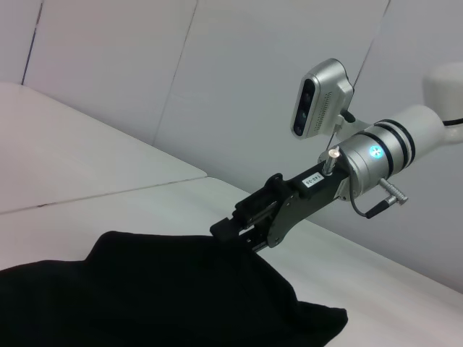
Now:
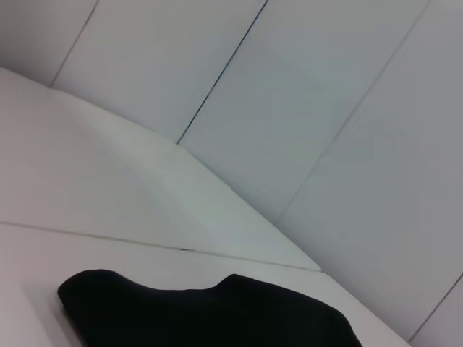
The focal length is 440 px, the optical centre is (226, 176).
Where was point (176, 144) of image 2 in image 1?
[21, 85]
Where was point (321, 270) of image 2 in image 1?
[207, 175]
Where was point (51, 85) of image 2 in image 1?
out of view
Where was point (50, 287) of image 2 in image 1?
out of view
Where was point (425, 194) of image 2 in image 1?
[282, 75]
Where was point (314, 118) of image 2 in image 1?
[159, 22]
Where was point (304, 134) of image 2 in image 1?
[155, 42]
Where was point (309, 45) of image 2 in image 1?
out of view
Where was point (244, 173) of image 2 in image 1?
[105, 100]
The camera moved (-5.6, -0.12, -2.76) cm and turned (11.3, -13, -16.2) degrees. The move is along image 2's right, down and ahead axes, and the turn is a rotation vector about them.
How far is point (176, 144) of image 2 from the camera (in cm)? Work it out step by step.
Match in image 1: (21, 85)
Lens distortion: small
With the camera's turn undone = (21, 85) rotated by (-11.3, 13, 16.2) degrees = (154, 140)
Shift in x = 154 − 176 = -22 px
Pixels from centre = 154 − 226 = -72 px
Depth = (focal length × move right − pixels from centre × move ahead) / shift = (440 × (-5.6) − (-72) × (-2.76)) / (-22) = (-2464 − 198.72) / (-22) = -2662.72 / (-22) = 121.0 cm
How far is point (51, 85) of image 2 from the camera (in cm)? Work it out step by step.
Match in image 1: out of view, so can't triangulate
Depth by eye ≈ 96.5 cm
